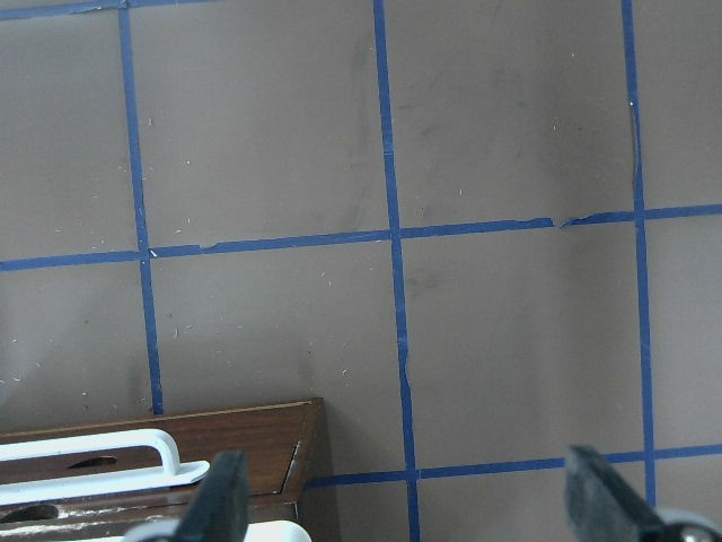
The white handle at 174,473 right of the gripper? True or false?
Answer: False
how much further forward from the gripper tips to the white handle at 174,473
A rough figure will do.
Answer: ~8 inches
